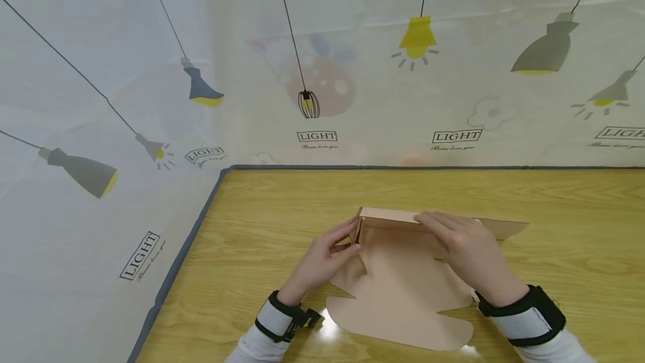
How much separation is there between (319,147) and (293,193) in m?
0.147

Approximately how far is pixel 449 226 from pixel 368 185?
0.921ft

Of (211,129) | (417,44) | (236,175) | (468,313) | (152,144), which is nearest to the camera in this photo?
(417,44)

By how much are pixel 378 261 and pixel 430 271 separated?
0.096 metres

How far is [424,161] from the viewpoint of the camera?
1.919 ft

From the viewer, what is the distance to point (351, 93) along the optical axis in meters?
0.471

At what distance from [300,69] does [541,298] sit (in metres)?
0.507

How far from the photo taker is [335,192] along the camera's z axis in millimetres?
623

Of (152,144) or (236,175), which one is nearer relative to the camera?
(152,144)

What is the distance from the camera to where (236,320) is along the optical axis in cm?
47.5

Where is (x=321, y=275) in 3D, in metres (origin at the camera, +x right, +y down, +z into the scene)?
(-0.001, 0.160, 0.389)

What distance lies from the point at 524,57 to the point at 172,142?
0.656 meters

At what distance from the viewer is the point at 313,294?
18.85 inches

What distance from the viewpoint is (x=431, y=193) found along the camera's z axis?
1.886 ft

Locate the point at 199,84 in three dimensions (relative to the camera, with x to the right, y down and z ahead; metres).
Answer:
(-0.221, -0.197, 0.459)

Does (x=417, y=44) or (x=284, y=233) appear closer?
(x=417, y=44)

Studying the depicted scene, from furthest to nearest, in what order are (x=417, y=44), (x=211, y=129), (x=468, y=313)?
(x=211, y=129) → (x=468, y=313) → (x=417, y=44)

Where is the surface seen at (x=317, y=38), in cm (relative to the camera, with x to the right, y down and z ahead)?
(-0.7, -25.2, 40.0)

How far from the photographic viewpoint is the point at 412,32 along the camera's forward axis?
371 mm

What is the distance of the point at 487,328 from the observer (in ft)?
1.332

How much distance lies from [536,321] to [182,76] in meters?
0.651

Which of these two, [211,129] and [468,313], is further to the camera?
[211,129]

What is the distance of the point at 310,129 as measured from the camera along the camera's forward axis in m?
0.564
